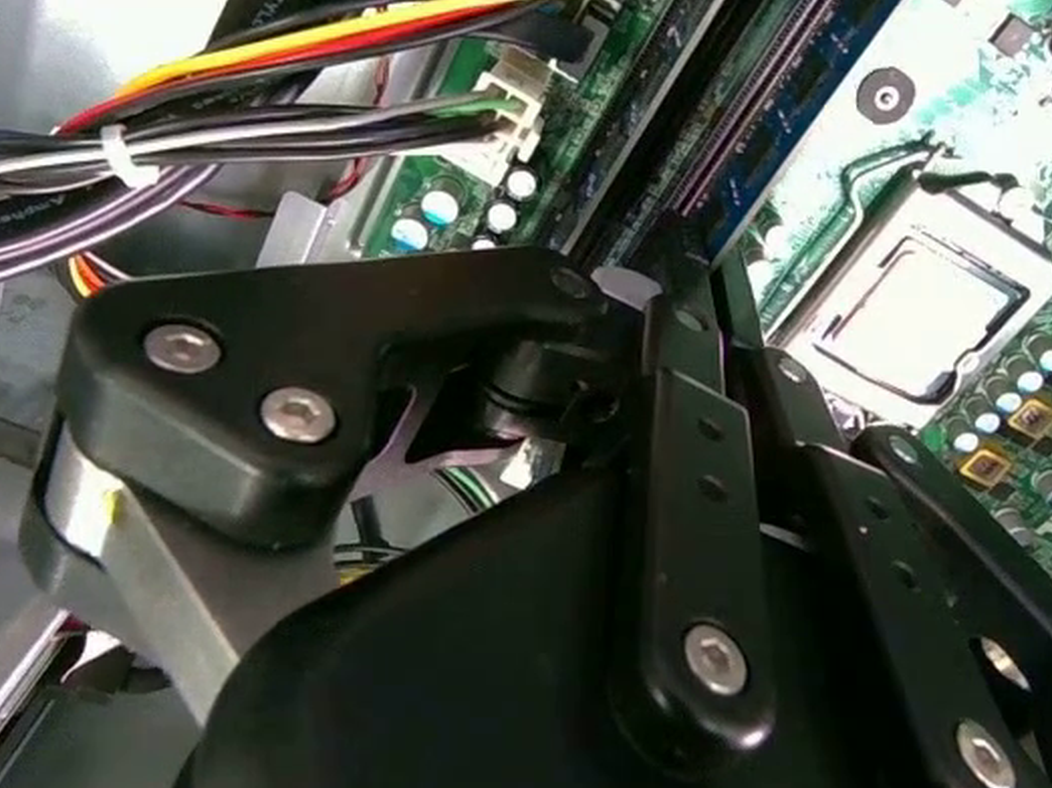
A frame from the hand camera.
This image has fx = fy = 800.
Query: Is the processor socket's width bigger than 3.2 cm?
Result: Yes
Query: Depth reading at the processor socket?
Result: 18.0 cm
